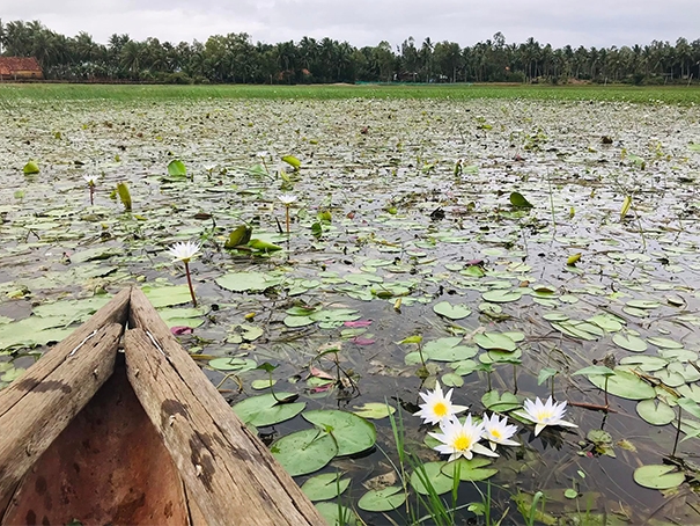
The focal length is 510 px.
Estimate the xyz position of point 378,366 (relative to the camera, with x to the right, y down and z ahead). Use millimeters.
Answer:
(92, 329, 1619)

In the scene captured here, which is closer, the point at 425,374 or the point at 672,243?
the point at 425,374

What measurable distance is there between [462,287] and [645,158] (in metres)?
4.57

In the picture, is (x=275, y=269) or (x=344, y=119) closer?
(x=275, y=269)

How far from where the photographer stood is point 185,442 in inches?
34.7

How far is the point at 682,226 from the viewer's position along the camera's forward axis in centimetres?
302

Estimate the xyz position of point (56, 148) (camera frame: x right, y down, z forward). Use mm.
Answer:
(-3504, -1360, 6143)

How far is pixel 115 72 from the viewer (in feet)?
167

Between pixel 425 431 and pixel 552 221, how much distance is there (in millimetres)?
2234

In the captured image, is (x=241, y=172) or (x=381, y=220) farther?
(x=241, y=172)

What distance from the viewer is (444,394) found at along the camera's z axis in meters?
1.47

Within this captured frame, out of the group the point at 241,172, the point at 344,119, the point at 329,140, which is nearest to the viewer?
the point at 241,172

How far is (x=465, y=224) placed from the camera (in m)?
3.15

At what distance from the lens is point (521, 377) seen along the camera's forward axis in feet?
5.10

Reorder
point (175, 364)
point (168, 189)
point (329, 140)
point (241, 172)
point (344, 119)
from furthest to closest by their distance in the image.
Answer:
point (344, 119)
point (329, 140)
point (241, 172)
point (168, 189)
point (175, 364)

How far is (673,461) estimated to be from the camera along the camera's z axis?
118 cm

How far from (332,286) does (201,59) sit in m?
53.6

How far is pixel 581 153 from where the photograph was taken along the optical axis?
605cm

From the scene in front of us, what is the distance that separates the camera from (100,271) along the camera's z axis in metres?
2.35

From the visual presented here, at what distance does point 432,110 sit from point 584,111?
390cm

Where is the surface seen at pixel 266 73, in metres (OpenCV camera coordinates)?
(-7.96, -18.11, 48.96)

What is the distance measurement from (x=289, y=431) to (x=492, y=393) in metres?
0.57

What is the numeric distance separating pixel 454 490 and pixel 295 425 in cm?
52
